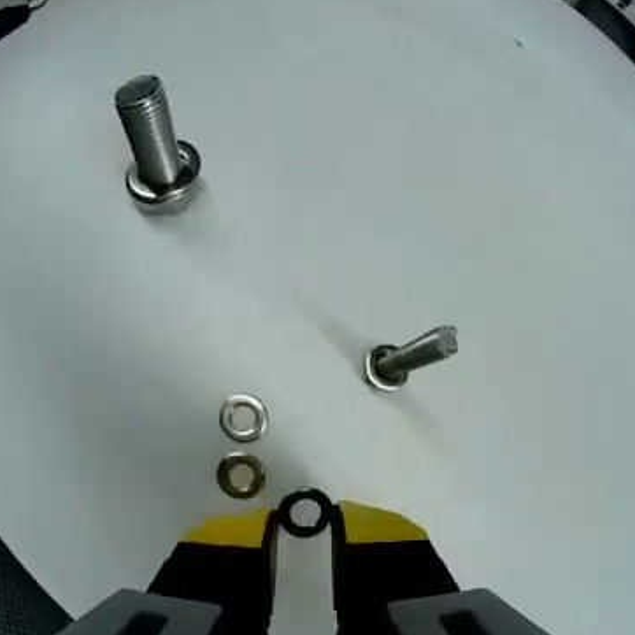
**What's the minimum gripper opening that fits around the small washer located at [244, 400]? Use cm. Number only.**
1.9

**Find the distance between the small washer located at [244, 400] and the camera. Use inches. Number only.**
5.9

